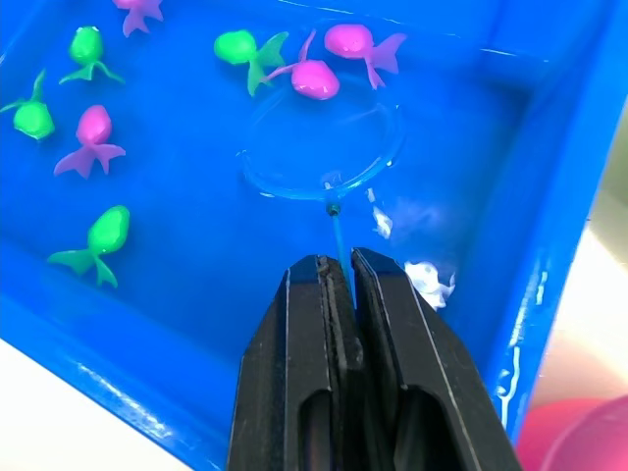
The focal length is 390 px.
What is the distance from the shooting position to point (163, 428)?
0.096 metres

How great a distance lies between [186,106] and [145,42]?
55 mm

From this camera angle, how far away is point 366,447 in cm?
6.2

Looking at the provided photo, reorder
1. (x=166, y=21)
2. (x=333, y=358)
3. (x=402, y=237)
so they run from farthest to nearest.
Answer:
(x=166, y=21) → (x=402, y=237) → (x=333, y=358)

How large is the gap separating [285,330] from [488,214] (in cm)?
11.9

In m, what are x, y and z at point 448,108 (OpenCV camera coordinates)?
(0.060, -0.055, 0.170)

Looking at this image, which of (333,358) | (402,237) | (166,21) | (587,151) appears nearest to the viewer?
(333,358)

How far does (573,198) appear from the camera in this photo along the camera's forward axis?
0.097 metres

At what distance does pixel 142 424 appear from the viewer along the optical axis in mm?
97

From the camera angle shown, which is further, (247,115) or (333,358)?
(247,115)

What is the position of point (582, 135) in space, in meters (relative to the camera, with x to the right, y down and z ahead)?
(0.073, -0.026, 0.103)

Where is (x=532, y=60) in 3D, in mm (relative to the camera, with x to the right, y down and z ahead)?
(94, -74, 163)

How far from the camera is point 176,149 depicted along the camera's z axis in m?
0.191

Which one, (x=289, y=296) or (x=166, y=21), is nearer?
(x=289, y=296)

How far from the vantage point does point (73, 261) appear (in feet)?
0.585

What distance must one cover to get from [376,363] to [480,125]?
0.453ft

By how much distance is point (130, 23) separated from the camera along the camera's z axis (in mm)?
217

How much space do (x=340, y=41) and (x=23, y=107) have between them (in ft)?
0.559

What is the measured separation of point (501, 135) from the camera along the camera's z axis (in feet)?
0.536

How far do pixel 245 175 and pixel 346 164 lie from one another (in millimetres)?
47

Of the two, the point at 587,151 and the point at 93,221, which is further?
the point at 93,221

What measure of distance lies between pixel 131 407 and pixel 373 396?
0.229 ft

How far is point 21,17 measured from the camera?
0.214 metres
